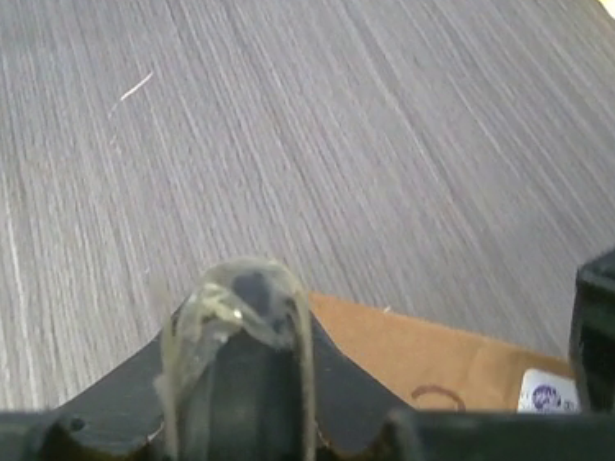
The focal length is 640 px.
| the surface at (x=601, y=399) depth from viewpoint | 6 in. |
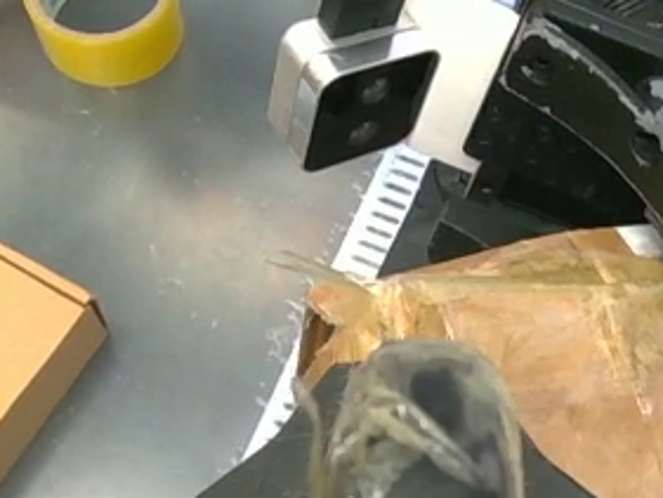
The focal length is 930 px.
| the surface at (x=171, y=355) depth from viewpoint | 21 in. |
